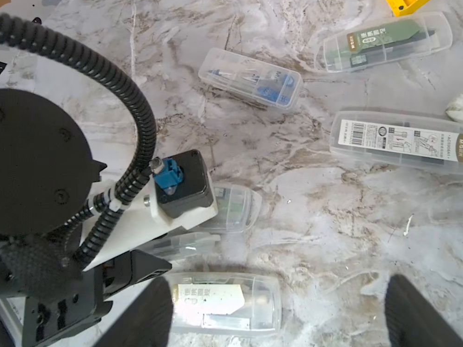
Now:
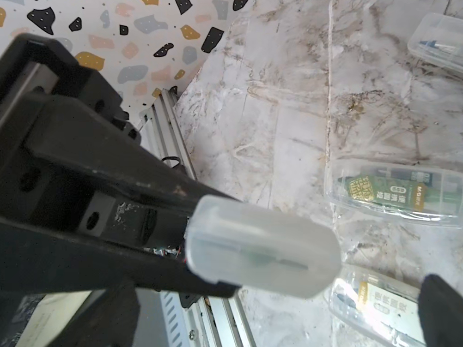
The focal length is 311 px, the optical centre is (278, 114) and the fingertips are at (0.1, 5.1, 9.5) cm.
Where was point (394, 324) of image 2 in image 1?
[202, 309]
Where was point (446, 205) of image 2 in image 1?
[233, 213]
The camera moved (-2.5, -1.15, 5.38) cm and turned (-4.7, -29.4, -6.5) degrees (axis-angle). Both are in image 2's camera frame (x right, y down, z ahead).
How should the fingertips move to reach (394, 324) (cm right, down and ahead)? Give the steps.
Match in image 1: (202, 309)
Lens distortion: small
Corrected for the turn = (202, 309) rotated by (4.7, 29.4, 6.5) degrees = (345, 273)
Shift in y = 273 - 324 = -51 px
Pixels from centre = 273 - 114 = 159 px
Depth = (focal length * move down - pixels from centre * move ahead) / shift = (311 * (-1.15) - 159 * 5.38) / (-51) = (-357.65 - 855.42) / (-51) = -1213.07 / (-51) = 23.8 cm
Right of the camera: about 8.9 cm
Down from the camera: about 15.0 cm
Offset = (right, down, depth) - fingertips = (8.9, 15.0, 23.8) - (0.1, 5.1, 9.5) = (8.8, 9.9, 14.3) cm
Between the fingers? no
